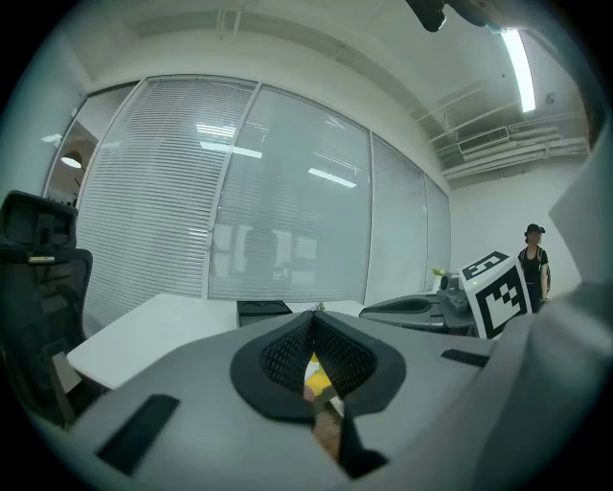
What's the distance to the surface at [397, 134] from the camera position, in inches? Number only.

56.4

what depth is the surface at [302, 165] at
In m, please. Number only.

0.873

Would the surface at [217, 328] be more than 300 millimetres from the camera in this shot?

yes

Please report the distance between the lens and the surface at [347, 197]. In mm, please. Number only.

1011

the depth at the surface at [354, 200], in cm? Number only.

103.9

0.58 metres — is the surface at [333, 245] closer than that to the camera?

no

